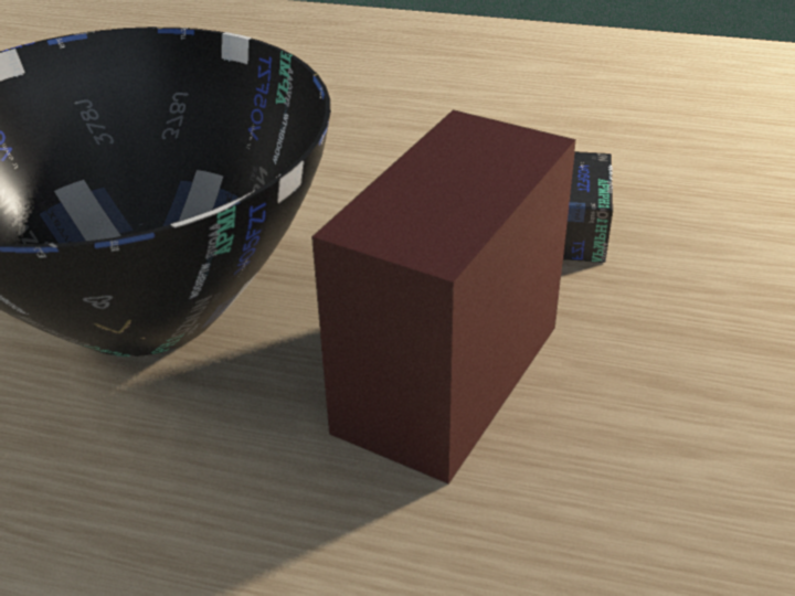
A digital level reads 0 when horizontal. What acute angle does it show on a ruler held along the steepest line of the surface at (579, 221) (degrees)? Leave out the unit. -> 90
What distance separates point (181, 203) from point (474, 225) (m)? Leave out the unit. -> 0.181
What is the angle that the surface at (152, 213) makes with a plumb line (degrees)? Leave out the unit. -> 37
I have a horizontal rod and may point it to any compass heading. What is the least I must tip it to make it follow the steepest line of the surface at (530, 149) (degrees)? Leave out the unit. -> 0
